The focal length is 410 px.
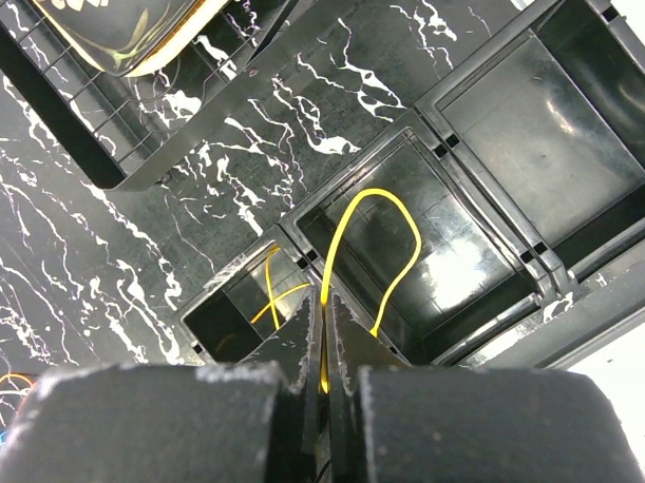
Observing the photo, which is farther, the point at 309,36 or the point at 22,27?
the point at 22,27

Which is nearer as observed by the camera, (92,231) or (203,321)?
(203,321)

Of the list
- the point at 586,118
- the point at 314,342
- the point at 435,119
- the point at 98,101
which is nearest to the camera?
the point at 314,342

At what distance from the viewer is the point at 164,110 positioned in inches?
15.06

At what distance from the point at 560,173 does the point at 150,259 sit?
37.6cm

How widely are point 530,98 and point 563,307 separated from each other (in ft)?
0.570

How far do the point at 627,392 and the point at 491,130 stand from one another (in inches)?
9.85

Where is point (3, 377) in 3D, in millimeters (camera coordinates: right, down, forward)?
(-360, 153, 466)

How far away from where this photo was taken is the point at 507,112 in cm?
32.5

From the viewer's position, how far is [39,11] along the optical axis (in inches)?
15.42

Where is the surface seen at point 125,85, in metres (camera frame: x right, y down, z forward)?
(-0.185, -0.146, 0.387)

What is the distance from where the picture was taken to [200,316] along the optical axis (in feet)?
1.119

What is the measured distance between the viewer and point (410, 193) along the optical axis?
1.141ft

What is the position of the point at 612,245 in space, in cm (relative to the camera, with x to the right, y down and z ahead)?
(20.5, 0.3, 28.6)

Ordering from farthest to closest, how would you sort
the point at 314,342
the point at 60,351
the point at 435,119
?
the point at 60,351 → the point at 435,119 → the point at 314,342

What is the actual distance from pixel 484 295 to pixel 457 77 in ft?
0.602

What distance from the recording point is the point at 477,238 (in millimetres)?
343

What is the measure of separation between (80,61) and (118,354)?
0.964ft

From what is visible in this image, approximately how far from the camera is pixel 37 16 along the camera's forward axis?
1.294 ft

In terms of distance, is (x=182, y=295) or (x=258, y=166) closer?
(x=258, y=166)

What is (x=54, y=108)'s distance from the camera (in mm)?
346

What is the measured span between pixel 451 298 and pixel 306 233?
0.146 metres

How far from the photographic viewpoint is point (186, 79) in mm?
374
